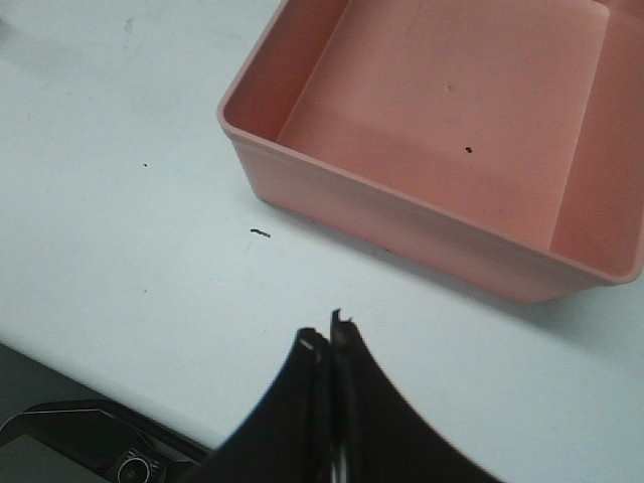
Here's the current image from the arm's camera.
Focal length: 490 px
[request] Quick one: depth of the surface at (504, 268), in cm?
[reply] Around 30 centimeters.
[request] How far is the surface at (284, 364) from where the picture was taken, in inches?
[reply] It's 4 inches away.
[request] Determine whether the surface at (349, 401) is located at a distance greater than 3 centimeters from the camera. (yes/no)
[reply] Yes
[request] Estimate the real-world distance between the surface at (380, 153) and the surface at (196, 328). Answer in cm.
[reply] I get 19 centimeters.
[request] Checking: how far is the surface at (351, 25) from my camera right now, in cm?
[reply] Approximately 43 centimeters.
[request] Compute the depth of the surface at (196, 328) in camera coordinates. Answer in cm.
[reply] The surface at (196, 328) sits about 33 centimeters away.
